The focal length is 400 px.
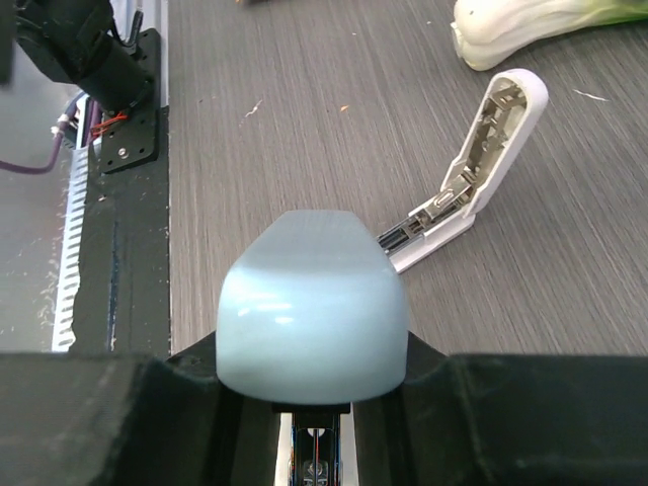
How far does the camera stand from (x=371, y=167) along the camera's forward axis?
334mm

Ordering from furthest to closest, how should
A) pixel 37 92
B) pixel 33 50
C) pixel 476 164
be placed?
pixel 37 92 > pixel 33 50 > pixel 476 164

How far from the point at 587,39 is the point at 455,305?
244mm

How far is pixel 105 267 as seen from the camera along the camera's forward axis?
378 mm

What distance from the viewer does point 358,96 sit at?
1.198 ft

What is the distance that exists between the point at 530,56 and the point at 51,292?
0.491 metres

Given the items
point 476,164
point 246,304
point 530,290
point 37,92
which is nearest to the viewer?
point 246,304

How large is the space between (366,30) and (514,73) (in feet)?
0.777

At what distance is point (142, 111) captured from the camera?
17.11 inches

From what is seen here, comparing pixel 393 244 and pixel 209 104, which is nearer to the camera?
pixel 393 244

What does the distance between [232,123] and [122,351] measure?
239mm

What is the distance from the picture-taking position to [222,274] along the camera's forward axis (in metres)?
0.339

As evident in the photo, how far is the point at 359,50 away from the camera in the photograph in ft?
1.265

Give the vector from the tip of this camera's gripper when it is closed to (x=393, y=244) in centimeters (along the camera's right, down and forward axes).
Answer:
(5.0, -1.7, 12.9)

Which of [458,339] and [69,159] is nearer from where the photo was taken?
[458,339]

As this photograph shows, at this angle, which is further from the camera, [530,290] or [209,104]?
[209,104]

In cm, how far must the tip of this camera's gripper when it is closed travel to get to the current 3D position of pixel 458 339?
15.6

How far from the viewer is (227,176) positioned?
377 mm

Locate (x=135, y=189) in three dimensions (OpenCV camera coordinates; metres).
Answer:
(-0.196, -0.054, 0.405)

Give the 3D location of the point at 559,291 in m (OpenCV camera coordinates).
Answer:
(0.154, 0.032, 0.259)

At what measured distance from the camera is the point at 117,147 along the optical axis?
0.426 m

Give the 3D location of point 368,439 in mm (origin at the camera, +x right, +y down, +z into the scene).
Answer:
(9, 40, 80)

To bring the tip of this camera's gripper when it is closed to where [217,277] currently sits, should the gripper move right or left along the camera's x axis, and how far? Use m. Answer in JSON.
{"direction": "left", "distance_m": 0.090}

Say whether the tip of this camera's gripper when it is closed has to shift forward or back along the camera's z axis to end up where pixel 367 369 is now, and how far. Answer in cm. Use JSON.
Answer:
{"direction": "back", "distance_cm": 9.7}

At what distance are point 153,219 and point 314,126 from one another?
180 mm

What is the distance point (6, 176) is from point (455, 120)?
52.2 cm

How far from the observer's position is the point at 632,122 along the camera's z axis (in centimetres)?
28.4
